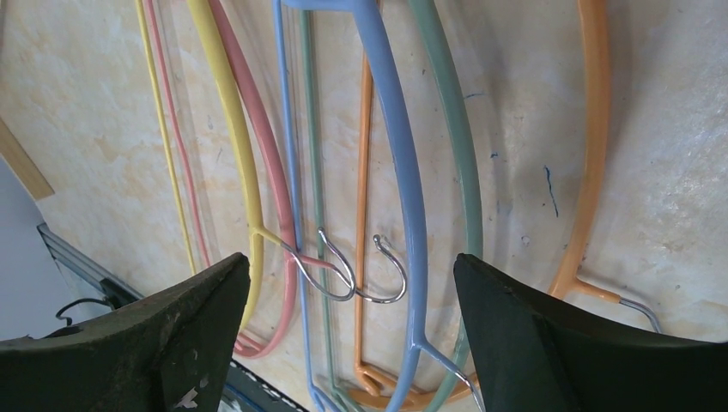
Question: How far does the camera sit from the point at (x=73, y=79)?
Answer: The camera is 34.9 centimeters from the point at (x=73, y=79).

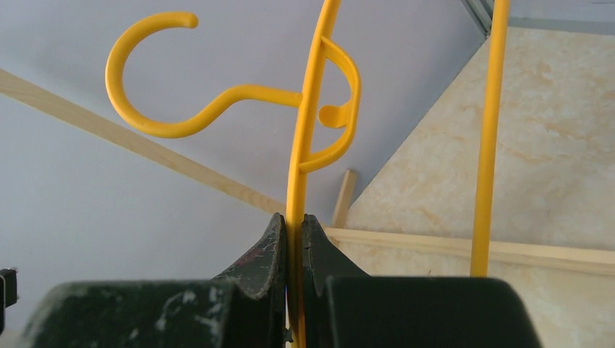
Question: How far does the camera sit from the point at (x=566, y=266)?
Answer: The camera is 32.0 centimeters from the point at (x=566, y=266).

